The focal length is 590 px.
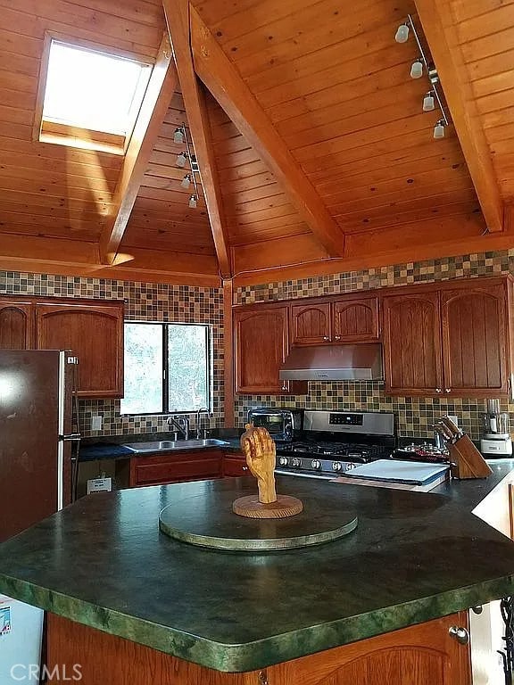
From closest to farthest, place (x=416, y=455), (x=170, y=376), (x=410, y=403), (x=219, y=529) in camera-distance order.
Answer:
1. (x=219, y=529)
2. (x=416, y=455)
3. (x=410, y=403)
4. (x=170, y=376)

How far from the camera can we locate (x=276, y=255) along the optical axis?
5715 mm

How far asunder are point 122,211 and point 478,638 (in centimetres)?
396

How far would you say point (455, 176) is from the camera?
14.0ft

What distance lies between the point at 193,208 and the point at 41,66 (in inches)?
68.8

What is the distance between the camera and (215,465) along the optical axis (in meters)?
5.23

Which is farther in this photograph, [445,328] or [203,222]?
[203,222]

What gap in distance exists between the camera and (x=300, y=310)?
540 centimetres

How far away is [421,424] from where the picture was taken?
4805 mm

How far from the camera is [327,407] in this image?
5.44m

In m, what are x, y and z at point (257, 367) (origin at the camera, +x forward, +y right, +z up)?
(5.68, 0.00, -0.23)

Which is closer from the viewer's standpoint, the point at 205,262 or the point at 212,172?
the point at 212,172

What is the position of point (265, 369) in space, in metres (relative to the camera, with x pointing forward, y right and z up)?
(5.62, 0.08, -0.26)

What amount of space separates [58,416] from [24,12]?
2579 mm

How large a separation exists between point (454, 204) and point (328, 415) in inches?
83.0

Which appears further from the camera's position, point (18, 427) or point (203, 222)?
point (203, 222)

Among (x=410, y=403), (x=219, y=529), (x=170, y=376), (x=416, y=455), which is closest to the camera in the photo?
(x=219, y=529)

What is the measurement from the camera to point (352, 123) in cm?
404

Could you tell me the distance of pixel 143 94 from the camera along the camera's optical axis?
13.7ft

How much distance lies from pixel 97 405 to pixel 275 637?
4546mm

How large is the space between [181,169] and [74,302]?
4.76 feet

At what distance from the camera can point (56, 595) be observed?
1274 millimetres

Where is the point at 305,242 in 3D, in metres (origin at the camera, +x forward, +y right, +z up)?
(5.50, 0.45, 0.93)
